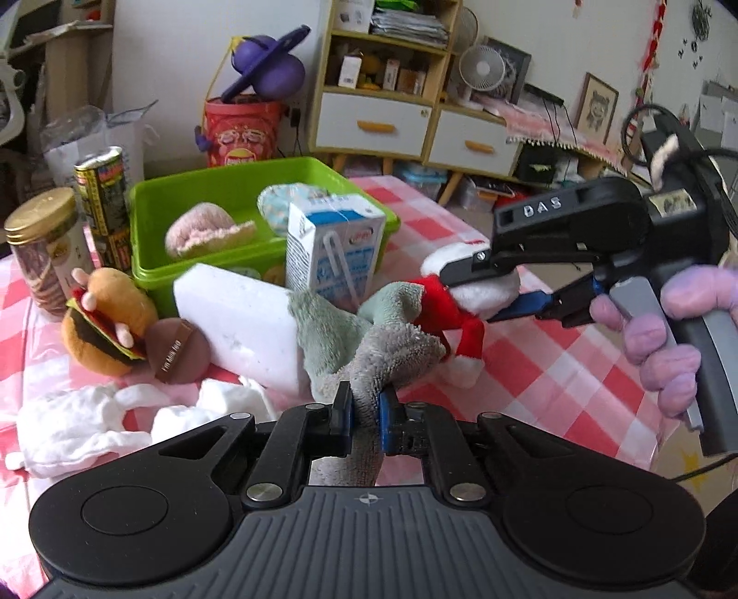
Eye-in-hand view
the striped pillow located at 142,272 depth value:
Not found
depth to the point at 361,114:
0.958 m
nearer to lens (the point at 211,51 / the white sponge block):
The white sponge block
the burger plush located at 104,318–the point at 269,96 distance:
0.994 m
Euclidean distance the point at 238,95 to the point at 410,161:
0.662 m
